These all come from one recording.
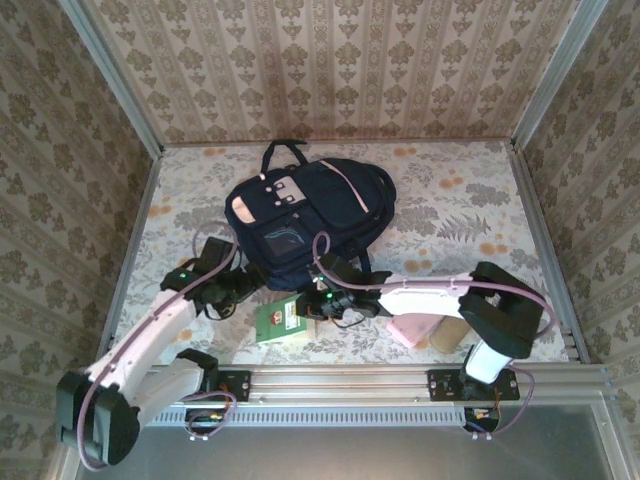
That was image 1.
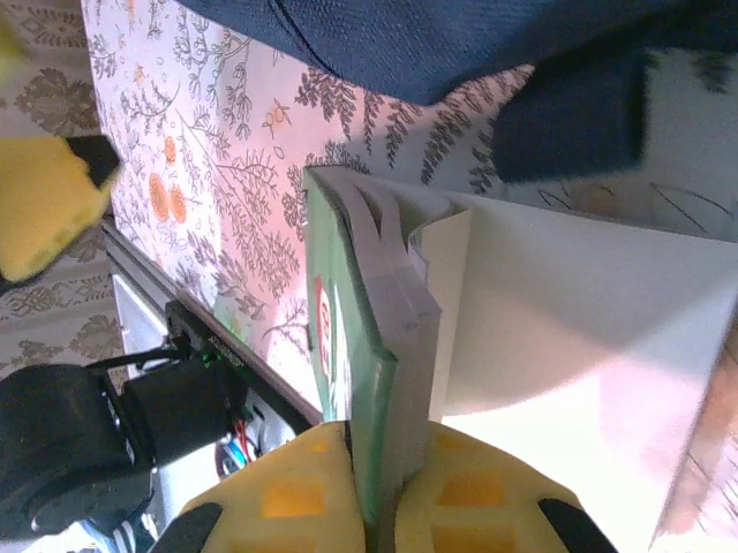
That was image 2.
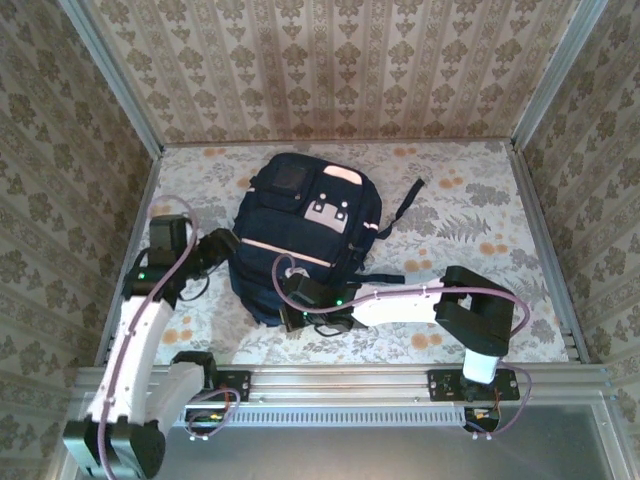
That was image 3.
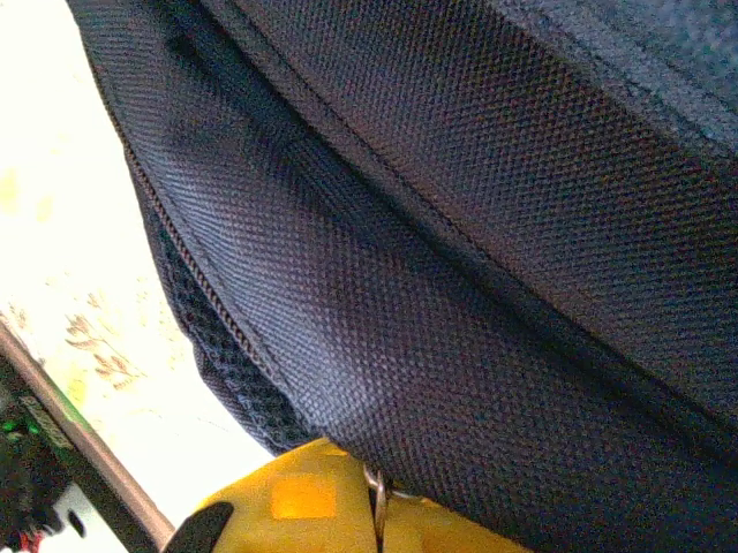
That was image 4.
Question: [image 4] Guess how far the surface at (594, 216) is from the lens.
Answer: Estimated at 7.3 cm.

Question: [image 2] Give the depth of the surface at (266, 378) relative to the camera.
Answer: Around 29.1 cm.

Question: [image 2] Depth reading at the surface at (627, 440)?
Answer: The surface at (627, 440) sits about 12.5 cm away.

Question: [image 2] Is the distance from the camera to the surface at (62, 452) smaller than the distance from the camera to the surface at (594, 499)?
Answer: No.

